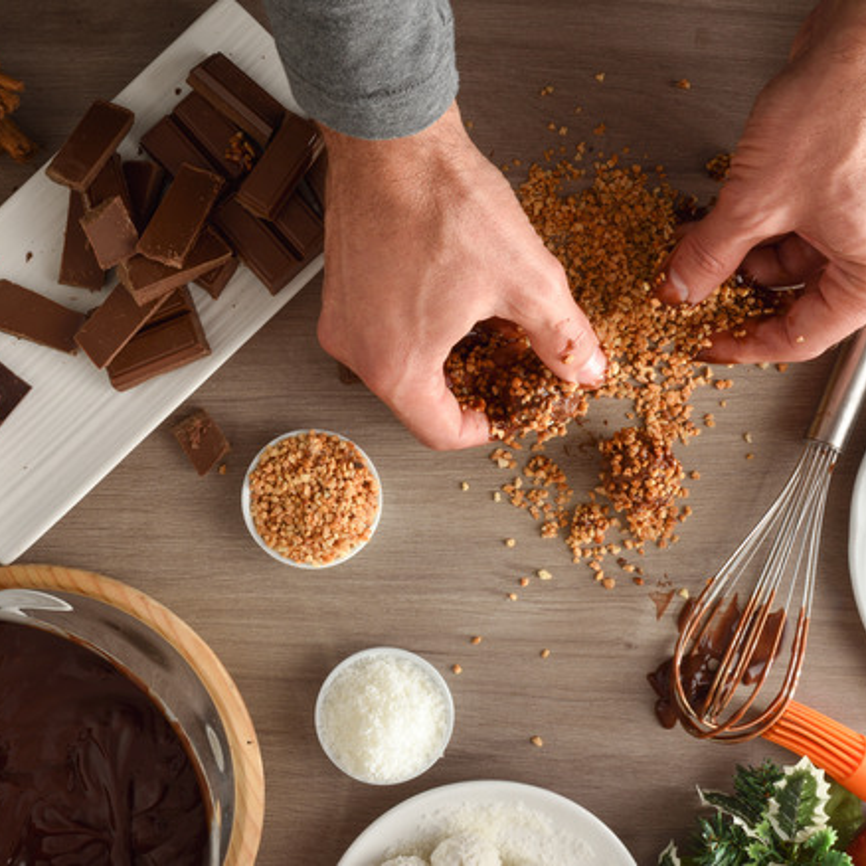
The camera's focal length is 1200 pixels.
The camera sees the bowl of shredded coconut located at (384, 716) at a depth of 22 inches.
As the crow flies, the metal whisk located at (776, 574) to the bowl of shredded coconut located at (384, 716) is 8 inches.
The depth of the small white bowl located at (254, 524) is 22 inches.
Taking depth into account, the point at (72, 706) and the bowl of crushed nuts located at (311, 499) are 6 inches apart.
